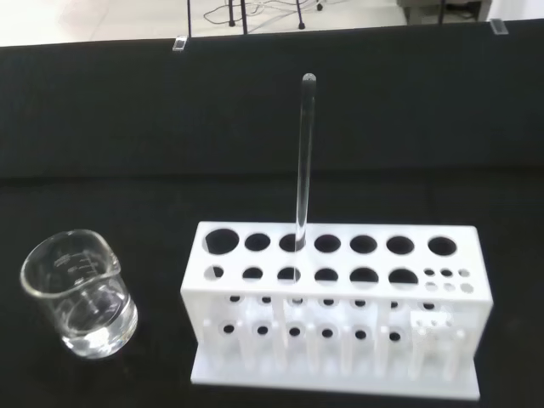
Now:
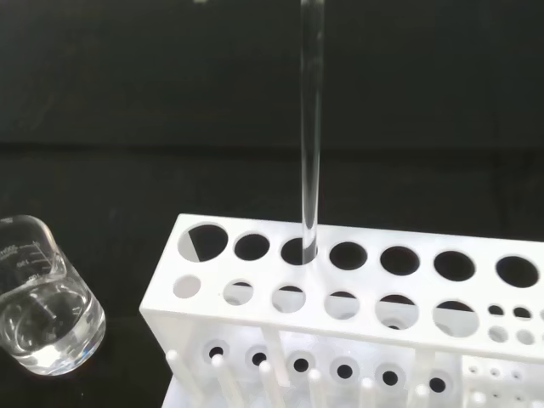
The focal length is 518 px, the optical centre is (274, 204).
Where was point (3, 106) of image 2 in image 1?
[15, 146]
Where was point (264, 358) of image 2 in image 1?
[266, 328]
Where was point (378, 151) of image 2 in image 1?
[339, 171]
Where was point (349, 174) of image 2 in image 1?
[318, 190]
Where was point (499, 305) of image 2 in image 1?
[431, 269]
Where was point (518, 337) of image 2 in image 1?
[444, 287]
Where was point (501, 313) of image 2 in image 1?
[433, 273]
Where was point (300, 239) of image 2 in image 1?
[293, 234]
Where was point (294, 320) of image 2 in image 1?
[294, 289]
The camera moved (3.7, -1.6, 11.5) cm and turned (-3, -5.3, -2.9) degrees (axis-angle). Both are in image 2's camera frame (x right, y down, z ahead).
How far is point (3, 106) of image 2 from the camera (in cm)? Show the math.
Same point in image 1: (15, 146)
Lens distortion: small
With the camera's turn undone = (15, 146) rotated by (3, 5.3, 2.9) degrees = (74, 110)
Parallax in x = 74 − 3 = 71 px
Pixels from centre = 74 − 274 = -200 px
Depth = (focal length × move right − pixels from centre × move ahead) / parallax = (518 × 3.7 − (-200) × 11.5) / 71 = (1916.6 − (-2300)) / 71 = 4216.6 / 71 = 59.4 cm
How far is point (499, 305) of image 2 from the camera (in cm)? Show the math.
Same point in image 1: (431, 269)
Lens distortion: small
With the camera's turn undone = (431, 269) rotated by (3, 5.3, 2.9) degrees = (481, 253)
Parallax in y = 253 − 305 = -52 px
Pixels from centre = 253 − 204 = 49 px
Depth = (focal length × move down − pixels from centre × move ahead) / parallax = (518 × (-1.6) − 49 × 11.5) / (-52) = (-828.8 − 563.5) / (-52) = -1392.3 / (-52) = 26.8 cm
